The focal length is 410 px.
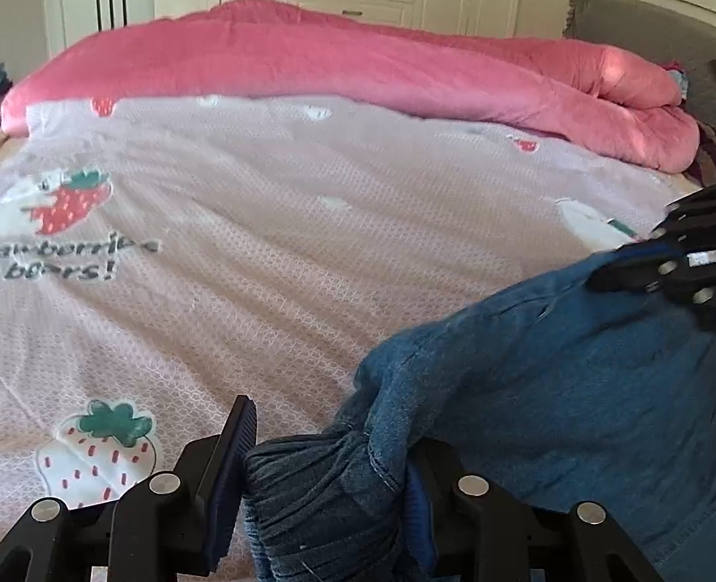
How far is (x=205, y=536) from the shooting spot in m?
0.059

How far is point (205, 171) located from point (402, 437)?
339 millimetres

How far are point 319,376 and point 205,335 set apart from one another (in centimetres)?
6.8

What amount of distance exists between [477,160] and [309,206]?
0.233 m

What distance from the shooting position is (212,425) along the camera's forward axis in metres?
0.173

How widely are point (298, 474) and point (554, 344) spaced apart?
0.385 feet

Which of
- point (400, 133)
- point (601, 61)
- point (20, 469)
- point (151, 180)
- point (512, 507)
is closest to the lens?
point (512, 507)

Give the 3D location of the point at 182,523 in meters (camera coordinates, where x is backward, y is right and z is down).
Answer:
(-0.061, -0.032, 0.043)

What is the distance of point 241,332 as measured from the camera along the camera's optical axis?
8.63 inches

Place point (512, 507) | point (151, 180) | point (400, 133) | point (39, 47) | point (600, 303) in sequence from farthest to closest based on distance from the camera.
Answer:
point (39, 47) > point (400, 133) > point (151, 180) > point (600, 303) > point (512, 507)

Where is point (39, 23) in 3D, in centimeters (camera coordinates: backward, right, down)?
(-174.6, -220.5, -201.0)

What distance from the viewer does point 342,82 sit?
52.4 cm

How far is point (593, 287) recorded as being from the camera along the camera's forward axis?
0.181 metres

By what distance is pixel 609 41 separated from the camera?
4.566 ft

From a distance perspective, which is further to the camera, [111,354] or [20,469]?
[111,354]

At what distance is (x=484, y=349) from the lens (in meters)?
0.132

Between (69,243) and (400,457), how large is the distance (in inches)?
11.87

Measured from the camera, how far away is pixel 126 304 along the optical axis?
220 mm

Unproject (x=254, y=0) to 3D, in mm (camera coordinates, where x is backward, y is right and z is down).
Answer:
(-1101, -323, -1005)

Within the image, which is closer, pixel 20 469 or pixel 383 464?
pixel 383 464

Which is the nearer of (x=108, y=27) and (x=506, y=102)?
(x=506, y=102)

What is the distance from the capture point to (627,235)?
37.9cm

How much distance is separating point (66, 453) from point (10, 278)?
0.559 feet
